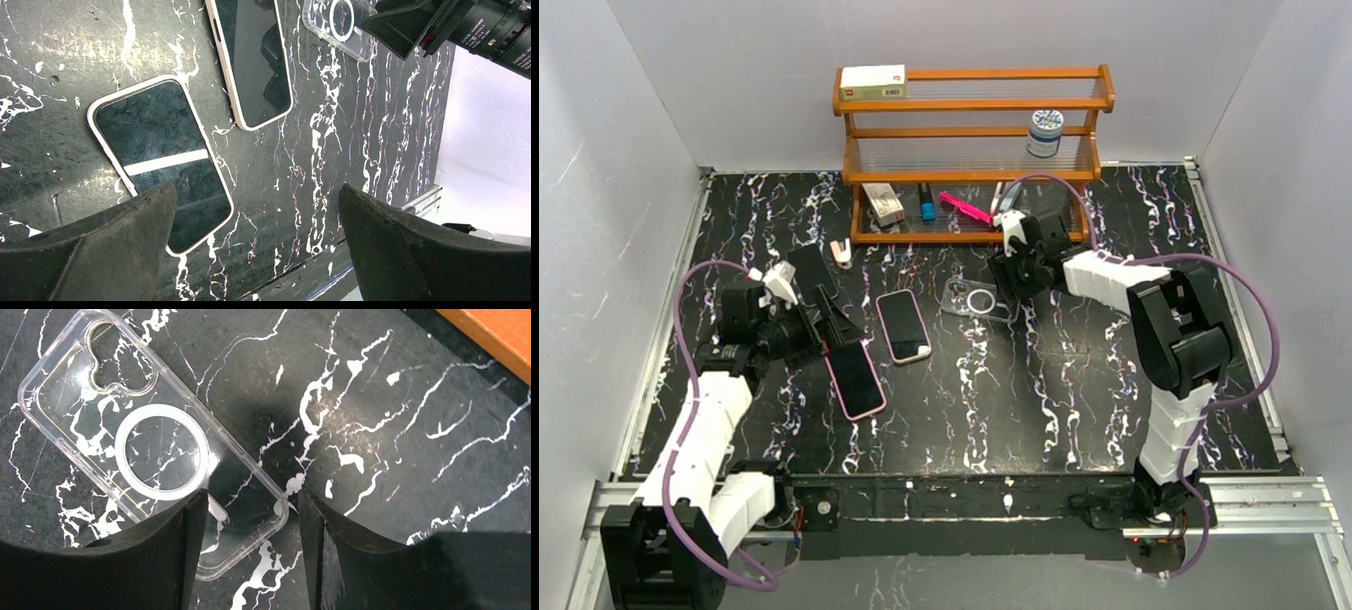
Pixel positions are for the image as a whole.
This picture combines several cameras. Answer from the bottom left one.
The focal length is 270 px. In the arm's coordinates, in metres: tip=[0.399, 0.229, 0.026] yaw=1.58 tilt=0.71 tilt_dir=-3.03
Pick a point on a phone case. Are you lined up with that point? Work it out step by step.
Phone case: at (150, 452)
Where the gripper would land if lowered straight down: (253, 490)
Gap right in the picture ≈ -0.060 m
Gap up in the picture ≈ 0.023 m
Picture right, in the arm's axes = (cos(yaw), sin(yaw)) = (cos(1.58), sin(1.58)) = (-0.009, 1.000)
Picture up, in the arm's axes = (-sin(yaw), cos(yaw)) = (-1.000, -0.009)
Move = gap right × picture right + gap up × picture up = -0.060 × (-0.009, 1.000) + 0.023 × (-1.000, -0.009) = (-0.022, -0.060) m
Target = tip + move = (0.399, 0.229) + (-0.022, -0.060) = (0.377, 0.169) m
Length of the move = √((-0.022)² + (-0.060)²) = 0.064 m
Lined up (within 0.02 m)? 0.064 ≥ 0.02, so no
